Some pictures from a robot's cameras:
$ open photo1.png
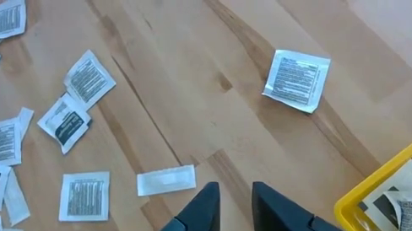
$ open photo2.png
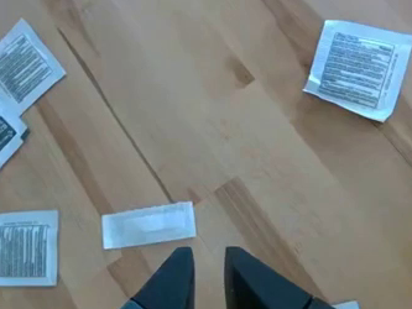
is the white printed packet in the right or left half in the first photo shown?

left

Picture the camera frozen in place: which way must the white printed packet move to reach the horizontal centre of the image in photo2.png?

left

